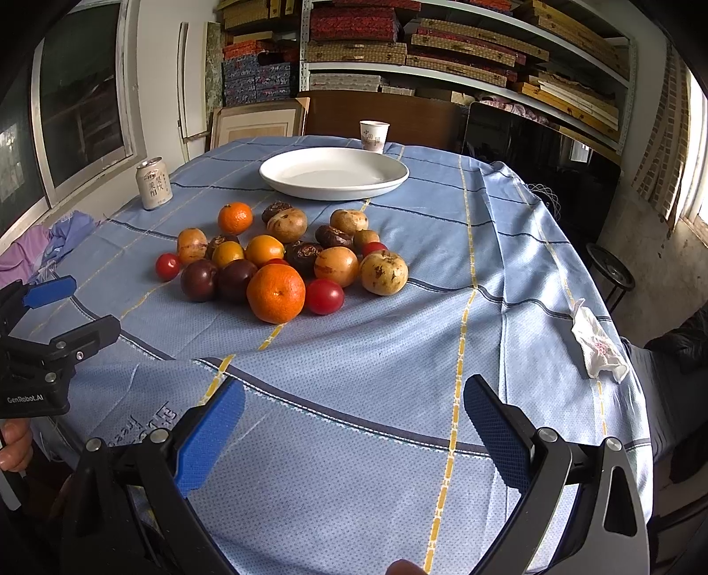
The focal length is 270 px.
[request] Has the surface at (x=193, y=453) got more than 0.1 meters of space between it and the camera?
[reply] no
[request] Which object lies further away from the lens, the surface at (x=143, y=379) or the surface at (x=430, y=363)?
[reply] Looks like the surface at (x=430, y=363).
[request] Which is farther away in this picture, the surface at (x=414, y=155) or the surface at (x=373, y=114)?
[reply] The surface at (x=373, y=114), it's more distant.
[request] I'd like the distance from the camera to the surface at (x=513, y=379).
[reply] 0.190 meters.
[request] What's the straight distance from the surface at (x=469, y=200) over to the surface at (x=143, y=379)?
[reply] They're about 0.528 meters apart.
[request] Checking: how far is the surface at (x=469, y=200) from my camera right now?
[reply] I'd estimate 0.447 meters.
